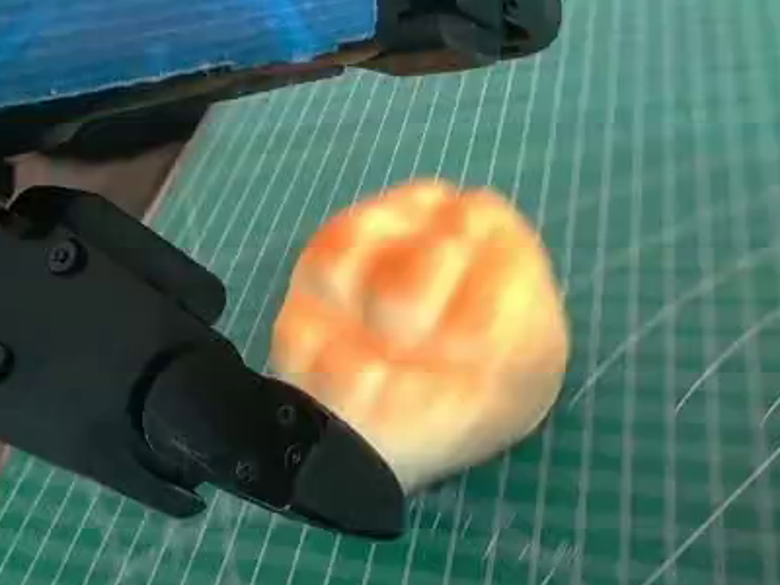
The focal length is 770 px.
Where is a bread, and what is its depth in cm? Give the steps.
Position in the image: (422, 324)
Opposite edges: (322, 226), (540, 418)
Size in the image = √((540 − 322)² + (418 − 226)²) = 290 px
True size ≈ 7.3 cm
Distance = focal length × true size ÷ size in the image = 770 × 7.3 ÷ 290 = 19.4 cm
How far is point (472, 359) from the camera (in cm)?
17.4
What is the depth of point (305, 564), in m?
0.188
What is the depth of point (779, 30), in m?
0.277
